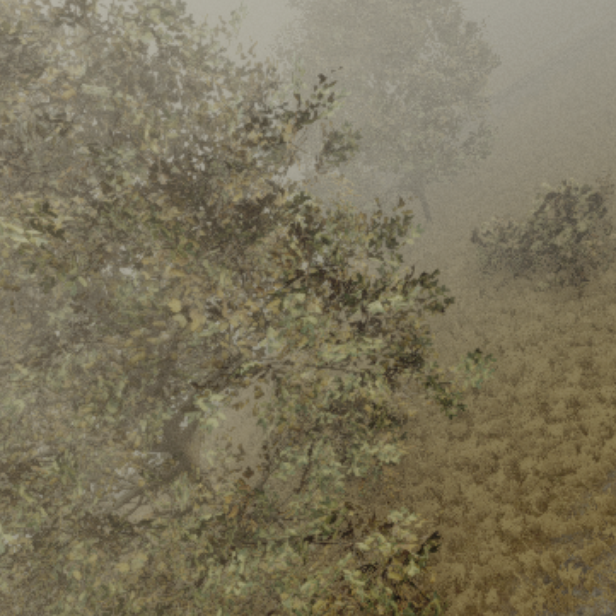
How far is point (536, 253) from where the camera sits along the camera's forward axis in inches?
795

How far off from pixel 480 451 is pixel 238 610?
776 cm

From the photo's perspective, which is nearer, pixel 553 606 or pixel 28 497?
pixel 28 497

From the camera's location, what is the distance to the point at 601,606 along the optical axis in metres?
10.4

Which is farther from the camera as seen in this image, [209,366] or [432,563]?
[432,563]

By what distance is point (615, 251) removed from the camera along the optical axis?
61.1ft

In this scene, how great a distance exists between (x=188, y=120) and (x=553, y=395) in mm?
11905

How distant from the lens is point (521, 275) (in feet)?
69.6

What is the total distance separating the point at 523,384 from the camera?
1650 centimetres

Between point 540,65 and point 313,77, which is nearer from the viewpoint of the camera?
point 313,77

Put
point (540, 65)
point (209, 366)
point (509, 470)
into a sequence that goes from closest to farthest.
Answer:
point (209, 366) < point (509, 470) < point (540, 65)

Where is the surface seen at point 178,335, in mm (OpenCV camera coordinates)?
(-2274, 454, 10101)

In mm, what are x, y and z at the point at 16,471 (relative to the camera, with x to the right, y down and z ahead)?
(-3903, 2186, 7933)

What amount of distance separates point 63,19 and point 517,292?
17680mm

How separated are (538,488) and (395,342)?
538 cm

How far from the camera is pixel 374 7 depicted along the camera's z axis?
72.3 ft

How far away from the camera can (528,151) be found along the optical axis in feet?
103

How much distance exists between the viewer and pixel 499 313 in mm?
19757

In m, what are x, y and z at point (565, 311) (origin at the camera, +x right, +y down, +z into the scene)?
(8.82, 0.08, 17.89)

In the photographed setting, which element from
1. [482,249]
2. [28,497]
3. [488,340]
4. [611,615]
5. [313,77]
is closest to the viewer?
[28,497]

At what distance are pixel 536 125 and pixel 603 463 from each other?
95.0ft
